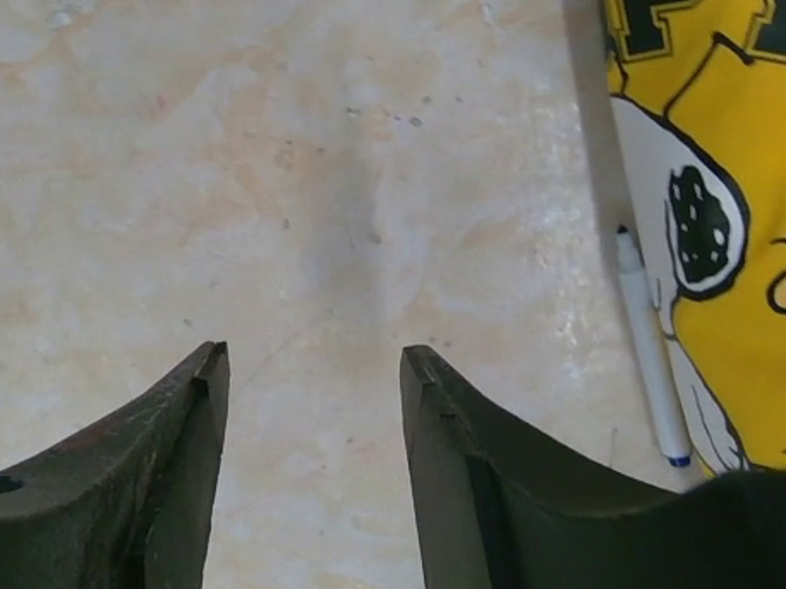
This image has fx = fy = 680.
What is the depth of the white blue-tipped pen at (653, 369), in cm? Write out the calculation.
Real size: about 8.5 cm
Opposite edges: (617, 231), (680, 467)
Size in pixels = sqrt((680 - 617)^2 + (467 - 231)^2) = 244 px
Depth = focal length * real size / size in pixels = 680 * 8.5 / 244 = 23.7 cm
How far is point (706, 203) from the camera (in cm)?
16.9
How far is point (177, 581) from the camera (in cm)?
10.0
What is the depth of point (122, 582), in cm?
7.3
